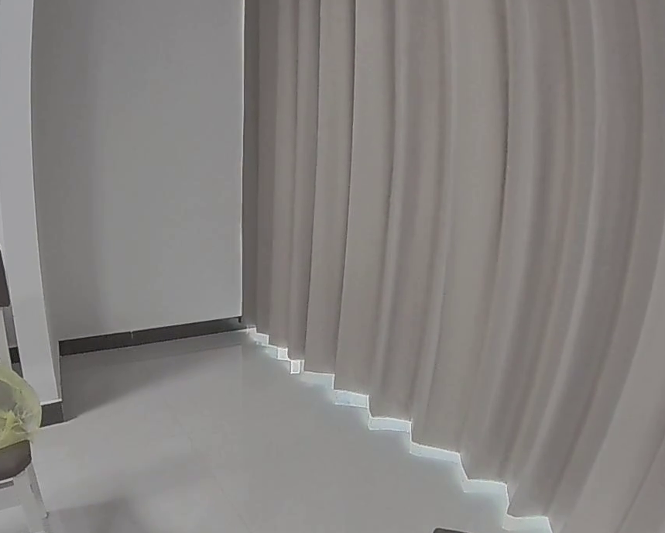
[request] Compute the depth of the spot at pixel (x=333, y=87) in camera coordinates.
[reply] 164.4 centimeters
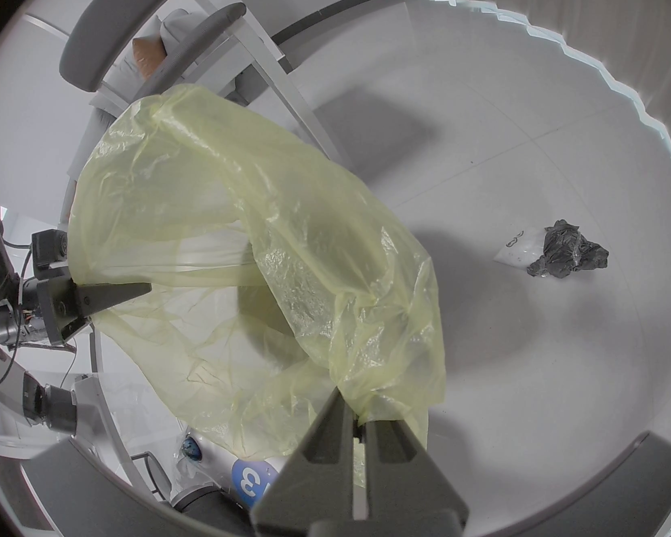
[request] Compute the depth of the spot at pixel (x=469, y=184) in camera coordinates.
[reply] 39.0 centimeters
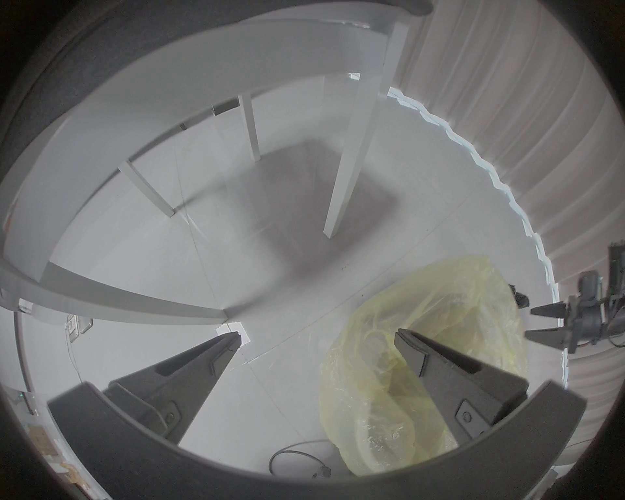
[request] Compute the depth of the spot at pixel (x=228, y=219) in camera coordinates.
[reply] 43.0 centimeters
